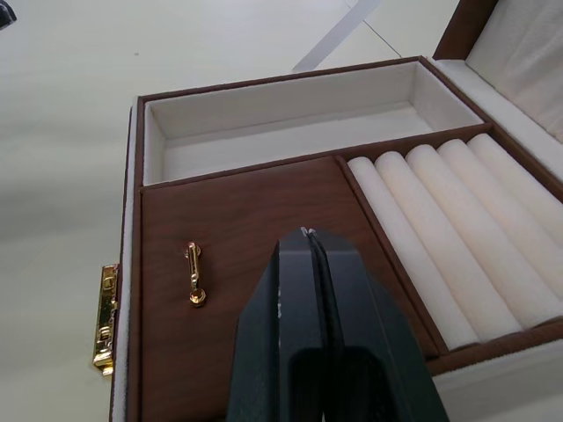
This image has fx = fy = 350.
Any idea how far point [129, 294] is from point [280, 164] (cm)?
6.9 cm.
Any idea how far point [164, 203] is from point [333, 233] (cm)?
6.1 cm.
Any idea how far point [535, 248] is from point [138, 341] (cm)?
12.5 cm.
Point [386, 229] is how far from the camera (cm)?
11.4 cm.
